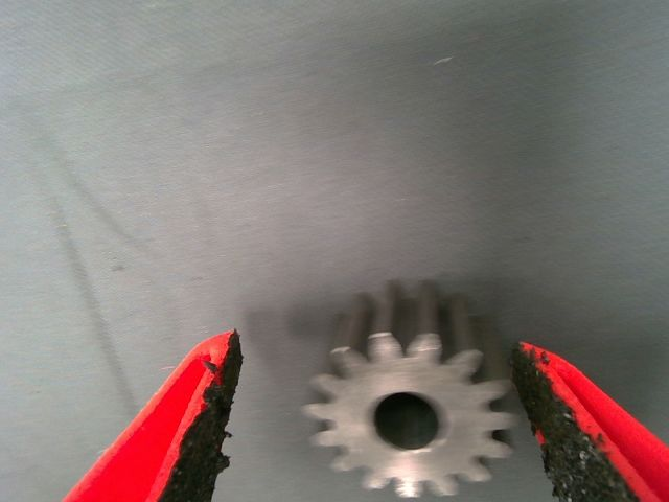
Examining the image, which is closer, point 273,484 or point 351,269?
point 351,269

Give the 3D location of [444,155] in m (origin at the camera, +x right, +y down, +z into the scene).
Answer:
(0.022, -0.022, 0.088)

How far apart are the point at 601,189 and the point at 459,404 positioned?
0.178 feet

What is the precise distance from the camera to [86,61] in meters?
0.094

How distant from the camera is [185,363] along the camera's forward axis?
0.269 ft

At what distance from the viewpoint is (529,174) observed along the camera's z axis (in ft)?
0.285

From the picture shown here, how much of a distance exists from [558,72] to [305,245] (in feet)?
0.214

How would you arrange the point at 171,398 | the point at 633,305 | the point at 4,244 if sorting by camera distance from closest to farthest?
the point at 171,398
the point at 633,305
the point at 4,244

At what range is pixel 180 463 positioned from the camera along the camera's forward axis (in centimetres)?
6.3

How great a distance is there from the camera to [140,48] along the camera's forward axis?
90 millimetres

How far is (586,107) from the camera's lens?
0.081 m

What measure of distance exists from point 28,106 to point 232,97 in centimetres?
5.3

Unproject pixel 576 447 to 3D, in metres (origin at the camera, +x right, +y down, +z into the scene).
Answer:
(0.041, 0.033, 0.070)

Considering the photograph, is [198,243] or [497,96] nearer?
[497,96]

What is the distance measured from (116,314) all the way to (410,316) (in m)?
0.087

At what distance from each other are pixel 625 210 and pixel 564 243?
13mm

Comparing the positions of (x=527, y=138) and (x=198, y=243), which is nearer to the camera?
(x=527, y=138)

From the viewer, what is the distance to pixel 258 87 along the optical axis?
0.090m

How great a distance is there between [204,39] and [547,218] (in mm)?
85

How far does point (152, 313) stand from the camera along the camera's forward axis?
0.385 feet

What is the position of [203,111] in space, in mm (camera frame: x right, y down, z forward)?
(-32, -33, 94)

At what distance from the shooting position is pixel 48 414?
0.471 feet

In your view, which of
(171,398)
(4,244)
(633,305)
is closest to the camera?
(171,398)
